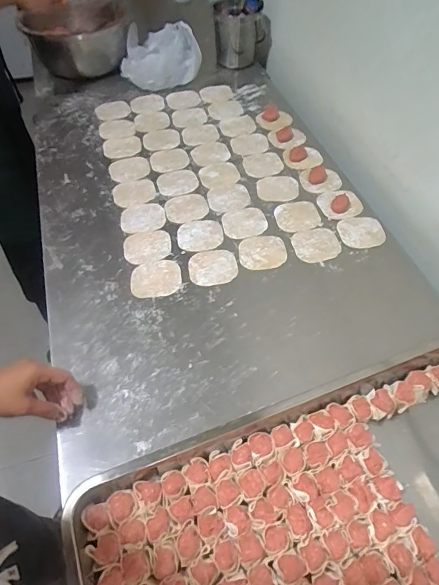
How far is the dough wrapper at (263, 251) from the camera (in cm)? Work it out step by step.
Opposite edges: (238, 253), (287, 253)
True span ≈ 8.5 cm
Span in pixels = 287 - 238 = 49 px
Focal length ≈ 410 px
Distance = focal length * true span / span in pixels = 410 * 8.5 / 49 = 71.1 cm
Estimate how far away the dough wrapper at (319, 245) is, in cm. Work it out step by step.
Opposite edges: (292, 245), (340, 245)
True span ≈ 8.7 cm
Span in pixels = 340 - 292 = 48 px
Distance = focal length * true span / span in pixels = 410 * 8.7 / 48 = 74.3 cm
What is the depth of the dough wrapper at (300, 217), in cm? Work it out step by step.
Opposite edges: (276, 222), (318, 212)
True span ≈ 8.3 cm
Span in pixels = sqrt((318 - 276)^2 + (222 - 212)^2) = 43 px
Distance = focal length * true span / span in pixels = 410 * 8.3 / 43 = 79.1 cm
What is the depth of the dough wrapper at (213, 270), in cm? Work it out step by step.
Opposite edges: (188, 268), (238, 268)
True span ≈ 8.6 cm
Span in pixels = 238 - 188 = 50 px
Distance = focal length * true span / span in pixels = 410 * 8.6 / 50 = 70.5 cm
